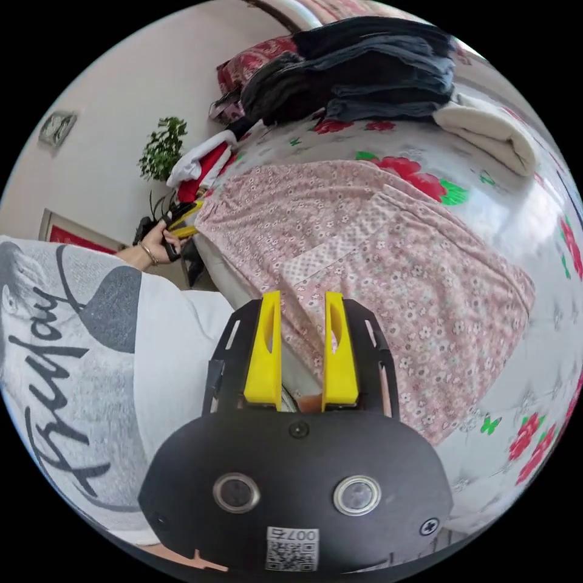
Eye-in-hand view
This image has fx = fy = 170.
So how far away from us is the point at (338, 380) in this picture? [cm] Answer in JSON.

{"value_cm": 6.4}

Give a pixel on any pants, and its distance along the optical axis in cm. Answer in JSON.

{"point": [364, 243], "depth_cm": 23.6}

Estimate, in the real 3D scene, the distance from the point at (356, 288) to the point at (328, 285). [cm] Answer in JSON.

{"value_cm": 4.1}

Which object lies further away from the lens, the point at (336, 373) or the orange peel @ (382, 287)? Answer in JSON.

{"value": null}

